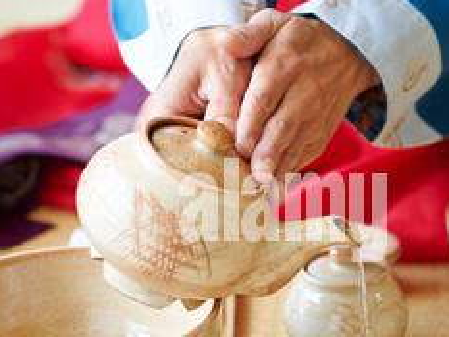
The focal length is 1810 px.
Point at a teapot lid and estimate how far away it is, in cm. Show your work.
Position in the image: (201, 151)
Edge pixels: (151, 124), (255, 189)
Size in pixels = √((255 − 151)² + (189 − 124)²) = 123 px
True size ≈ 6.5 cm
Depth = focal length × true size ÷ size in pixels = 1810 × 6.5 ÷ 123 = 95.7 cm
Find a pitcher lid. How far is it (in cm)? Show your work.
Position in the image: (349, 264)
Edge pixels: (307, 272), (396, 255)
Size in pixels = √((396 − 307)² + (272 − 255)²) = 91 px
True size ≈ 5.6 cm
Depth = focal length × true size ÷ size in pixels = 1810 × 5.6 ÷ 91 = 111.4 cm
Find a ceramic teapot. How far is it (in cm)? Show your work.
Position in the image: (189, 218)
Edge pixels: (79, 181), (353, 243)
Size in pixels = √((353 − 79)² + (243 − 181)²) = 281 px
True size ≈ 14.7 cm
Depth = focal length × true size ÷ size in pixels = 1810 × 14.7 ÷ 281 = 94.7 cm
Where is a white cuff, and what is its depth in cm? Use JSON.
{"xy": [384, 45], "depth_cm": 108.2}
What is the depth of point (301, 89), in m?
1.02
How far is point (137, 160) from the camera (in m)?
0.94
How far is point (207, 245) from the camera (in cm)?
94.1
